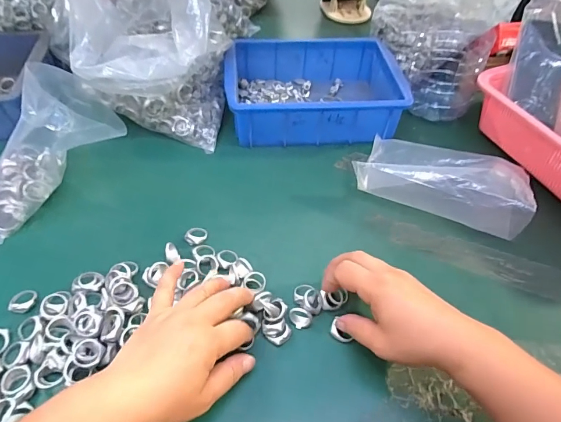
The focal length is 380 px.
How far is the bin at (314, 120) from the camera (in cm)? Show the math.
Endpoints: (225, 94), (411, 92)
Physical size ≈ 27.8 cm
Size in the image = √((411 − 225)² + (94 − 92)²) = 186 px
Distance from the camera = focal length × physical size / size in the image = 380 × 27.8 / 186 = 56.8 cm
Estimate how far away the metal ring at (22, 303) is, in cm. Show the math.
Endpoints: (9, 302), (36, 302)
Physical size ≈ 2.6 cm
Size in the image = 36 − 9 = 27 px
Distance from the camera = focal length × physical size / size in the image = 380 × 2.6 / 27 = 36.6 cm
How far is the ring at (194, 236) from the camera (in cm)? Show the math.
Endpoints: (184, 236), (207, 236)
Physical size ≈ 2.6 cm
Size in the image = 207 − 184 = 23 px
Distance from the camera = focal length × physical size / size in the image = 380 × 2.6 / 23 = 43.0 cm
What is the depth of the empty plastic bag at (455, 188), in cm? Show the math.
Endpoints: (353, 161), (531, 220)
Physical size ≈ 23.0 cm
Size in the image = √((531 − 353)² + (220 − 161)²) = 188 px
Distance from the camera = focal length × physical size / size in the image = 380 × 23.0 / 188 = 46.5 cm
